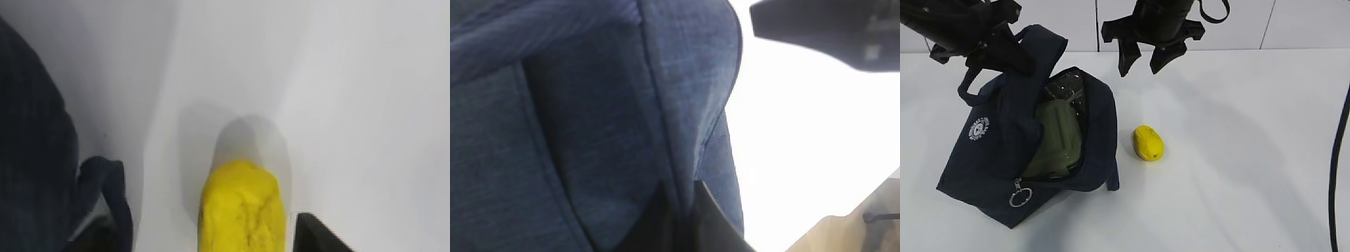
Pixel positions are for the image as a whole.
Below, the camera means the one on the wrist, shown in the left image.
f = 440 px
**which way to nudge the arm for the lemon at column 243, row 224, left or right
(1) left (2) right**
(2) right

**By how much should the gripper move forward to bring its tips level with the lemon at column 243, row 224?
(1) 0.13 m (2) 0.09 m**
(2) 0.09 m

